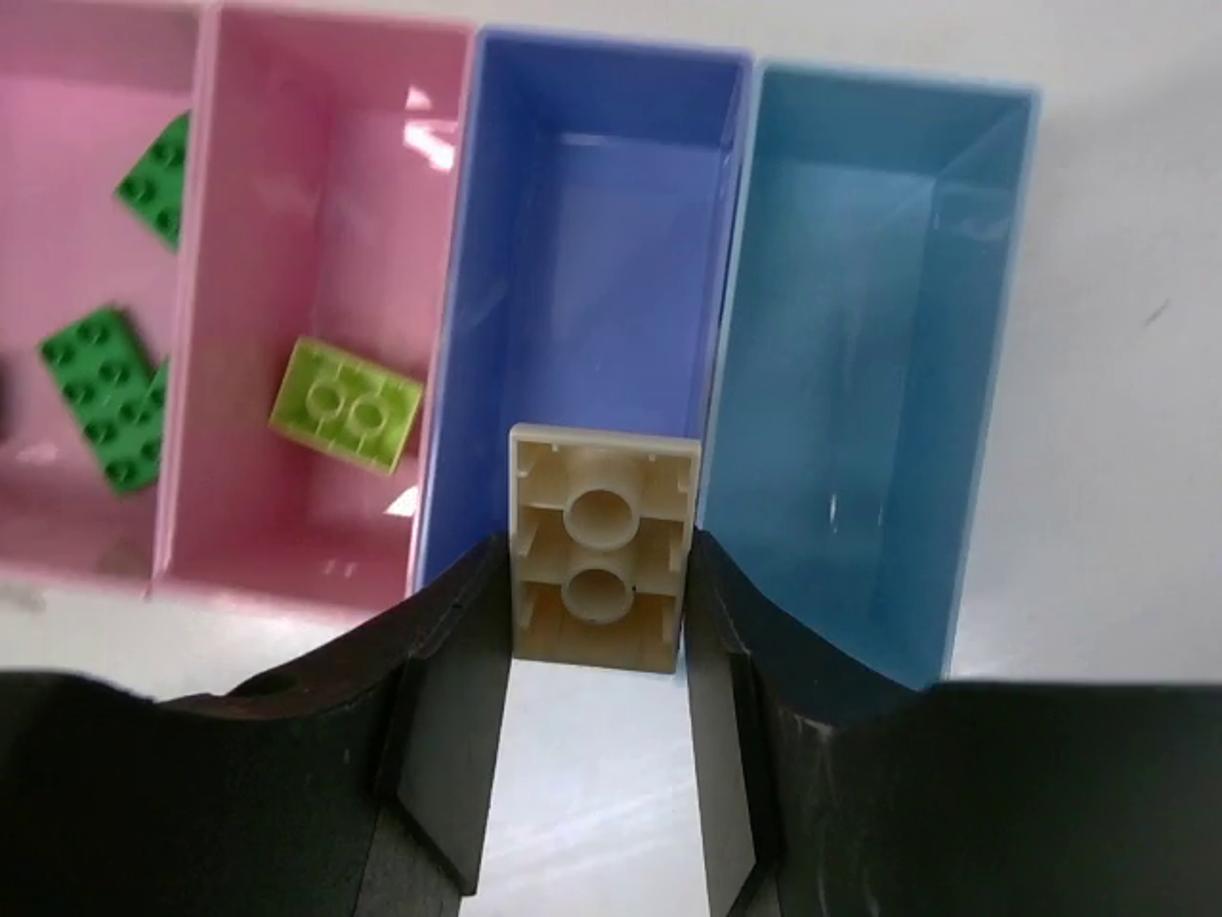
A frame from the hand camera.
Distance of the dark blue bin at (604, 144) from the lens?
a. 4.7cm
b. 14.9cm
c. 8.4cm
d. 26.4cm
d
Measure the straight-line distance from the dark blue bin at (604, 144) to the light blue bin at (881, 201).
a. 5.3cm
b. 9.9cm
b
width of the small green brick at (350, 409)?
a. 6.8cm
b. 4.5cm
b
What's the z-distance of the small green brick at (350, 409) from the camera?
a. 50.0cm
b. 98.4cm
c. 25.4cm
c
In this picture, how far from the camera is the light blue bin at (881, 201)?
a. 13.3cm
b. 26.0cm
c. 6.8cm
b
